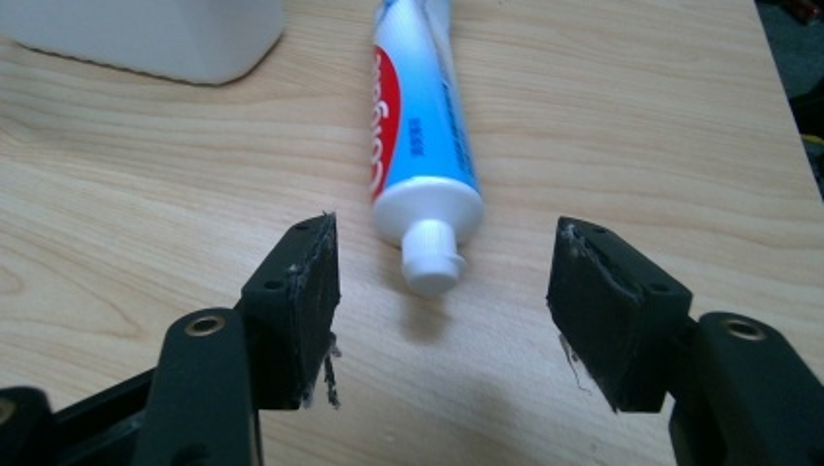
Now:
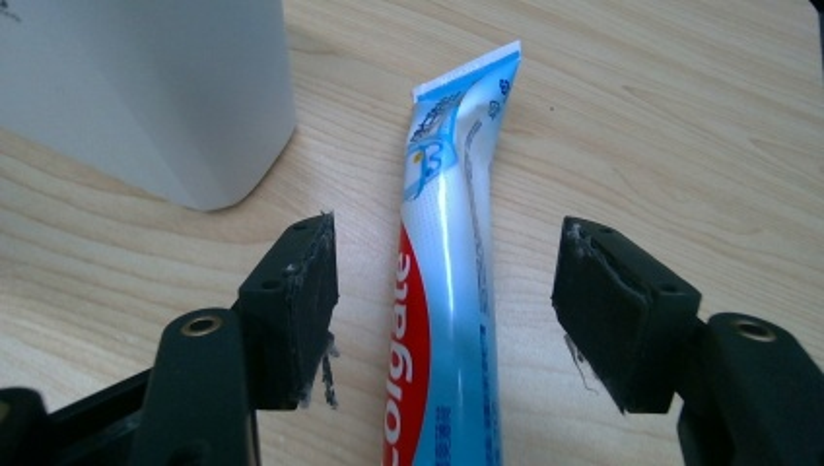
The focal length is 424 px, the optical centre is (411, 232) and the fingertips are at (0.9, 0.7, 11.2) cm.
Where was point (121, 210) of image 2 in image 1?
[145, 93]
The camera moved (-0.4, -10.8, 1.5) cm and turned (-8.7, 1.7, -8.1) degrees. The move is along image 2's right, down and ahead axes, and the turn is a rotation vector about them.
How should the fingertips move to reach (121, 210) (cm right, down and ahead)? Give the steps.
Match in image 1: (145, 93)
Lens distortion: small
With the camera's turn undone = (145, 93) rotated by (8.7, -1.7, 8.1) degrees = (136, -28)
Disparity in y = -28 − 210 = -238 px
Pixels from centre = -28 − 232 = -260 px
Depth = (focal length × move down − pixels from centre × move ahead) / disparity = (424 × (-10.8) − (-260) × 1.5) / (-238) = (-4579.2 − (-390)) / (-238) = -4189.2 / (-238) = 17.6 cm
Right of the camera ≈ -12.2 cm
Down from the camera ≈ -0.9 cm
Offset = (right, down, depth) − fingertips = (-12.2, -0.9, 17.6) − (0.9, 0.7, 11.2) = (-13.1, -1.6, 6.4) cm
If I closed now, would that point be between the fingertips? no
